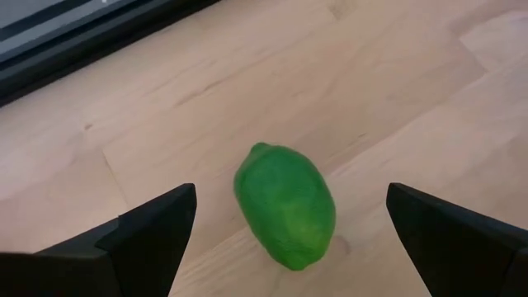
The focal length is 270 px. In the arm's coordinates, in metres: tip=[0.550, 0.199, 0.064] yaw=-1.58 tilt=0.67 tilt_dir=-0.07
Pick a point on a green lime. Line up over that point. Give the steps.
Green lime: pixel (285, 205)
Spot straight below the gripper: (287, 201)
Error right in the picture ≈ -0.001 m
Error up in the picture ≈ -0.002 m
Picture right, in the arm's axes = (cos(yaw), sin(yaw)) = (cos(-1.58), sin(-1.58)) = (-0.009, -1.000)
Picture up, in the arm's axes = (-sin(yaw), cos(yaw)) = (1.000, -0.009)
Move = error right × picture right + error up × picture up = -0.001 × (-0.009, -1.000) + (-0.002) × (1.000, -0.009) = (-0.002, 0.001) m
New position = tip + move = (0.550, 0.199) + (-0.002, 0.001) = (0.548, 0.200) m
Length of the move = √((-0.002)² + 0.001²) = 0.002 m
Lined up before moving (within 0.02 m)? 0.002 < 0.02, so yes
